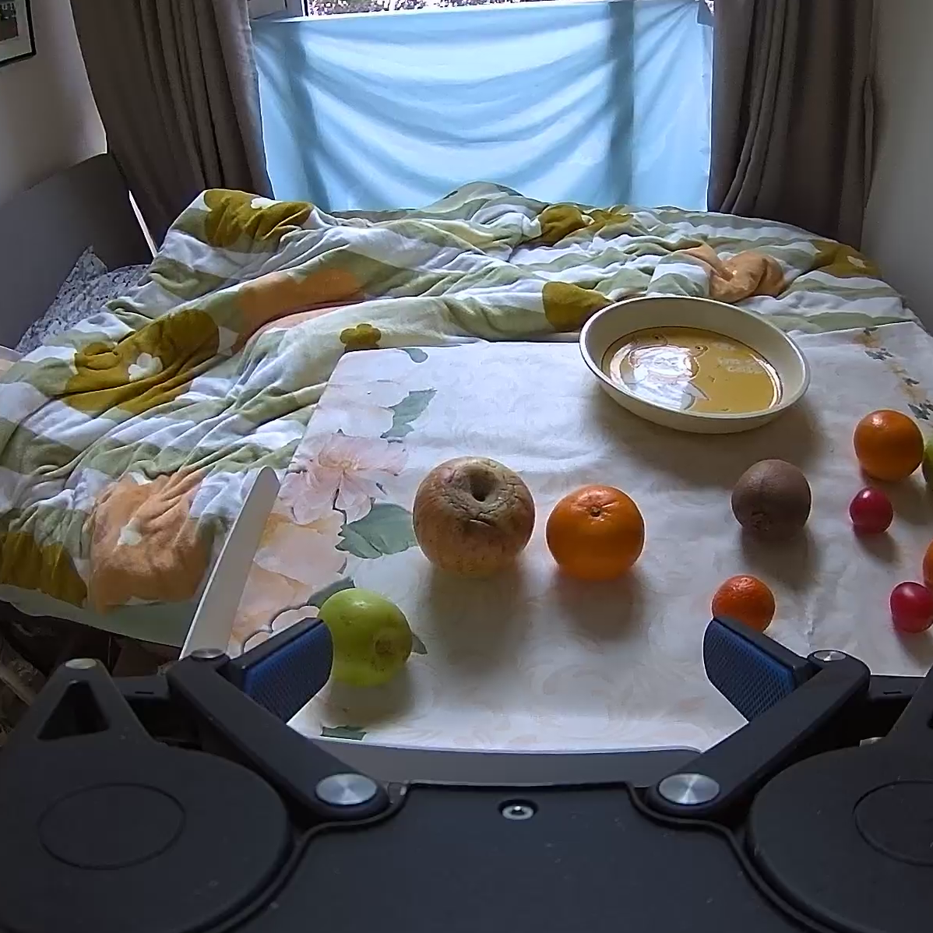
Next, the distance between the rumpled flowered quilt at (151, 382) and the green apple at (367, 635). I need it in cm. 84.7 cm.
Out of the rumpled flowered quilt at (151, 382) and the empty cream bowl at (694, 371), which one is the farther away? The rumpled flowered quilt.
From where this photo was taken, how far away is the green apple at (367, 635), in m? 0.275 m.
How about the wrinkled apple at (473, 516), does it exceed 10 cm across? No.
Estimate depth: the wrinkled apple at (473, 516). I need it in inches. 12.2 in.
